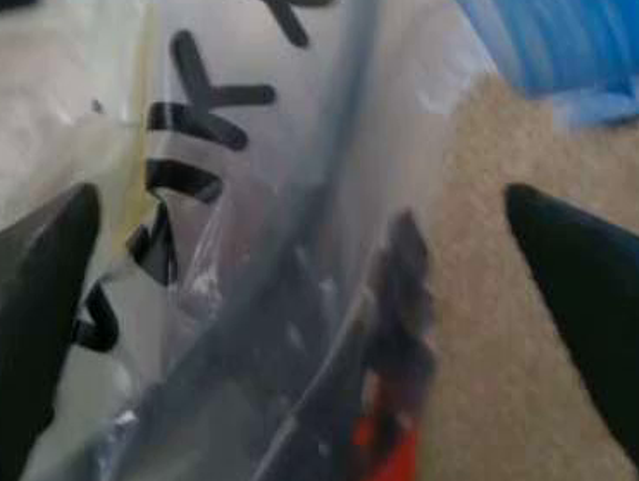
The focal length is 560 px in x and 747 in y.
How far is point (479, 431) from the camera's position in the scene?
34.2 centimetres

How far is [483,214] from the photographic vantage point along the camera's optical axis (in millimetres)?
399

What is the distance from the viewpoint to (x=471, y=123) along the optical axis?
0.431 meters

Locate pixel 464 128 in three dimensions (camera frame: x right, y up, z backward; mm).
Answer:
(107, 63, -432)

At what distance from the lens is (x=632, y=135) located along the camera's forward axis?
390mm

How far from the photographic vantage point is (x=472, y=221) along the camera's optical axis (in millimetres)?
399

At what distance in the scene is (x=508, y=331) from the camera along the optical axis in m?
0.361

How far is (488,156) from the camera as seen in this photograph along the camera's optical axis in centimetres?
41.7

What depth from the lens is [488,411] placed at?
1.132 feet

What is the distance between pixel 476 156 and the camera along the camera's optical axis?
1.376ft
